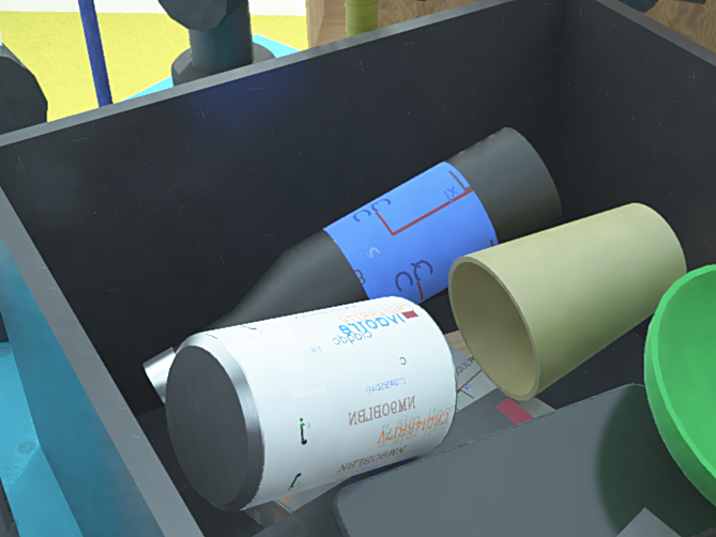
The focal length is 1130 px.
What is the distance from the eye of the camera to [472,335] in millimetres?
588

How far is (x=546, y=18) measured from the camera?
72.8 centimetres

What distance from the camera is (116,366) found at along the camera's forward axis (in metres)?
0.701

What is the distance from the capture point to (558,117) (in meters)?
0.779

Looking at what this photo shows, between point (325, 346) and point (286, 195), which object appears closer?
point (325, 346)

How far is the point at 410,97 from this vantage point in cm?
70.5

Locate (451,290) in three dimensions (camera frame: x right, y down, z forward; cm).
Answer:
(4.8, 1.1, 57.9)

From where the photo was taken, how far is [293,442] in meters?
0.443

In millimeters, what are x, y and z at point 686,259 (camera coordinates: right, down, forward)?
(206, -6, 706)

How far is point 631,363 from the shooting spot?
0.756m

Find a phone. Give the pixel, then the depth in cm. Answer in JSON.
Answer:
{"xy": [537, 481], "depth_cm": 48.3}

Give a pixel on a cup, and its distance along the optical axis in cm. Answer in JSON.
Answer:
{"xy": [562, 294], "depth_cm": 52.8}

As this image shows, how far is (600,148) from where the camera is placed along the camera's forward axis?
747 mm

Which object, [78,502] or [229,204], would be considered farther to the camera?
[229,204]

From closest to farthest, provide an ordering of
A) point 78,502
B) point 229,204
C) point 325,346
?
point 325,346 → point 78,502 → point 229,204

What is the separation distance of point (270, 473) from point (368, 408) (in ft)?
0.167

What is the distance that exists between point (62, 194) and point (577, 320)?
0.286m

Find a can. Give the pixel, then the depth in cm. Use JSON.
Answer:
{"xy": [308, 399], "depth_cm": 44.8}

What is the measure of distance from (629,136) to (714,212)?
79 mm

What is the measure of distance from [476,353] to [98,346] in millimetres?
241
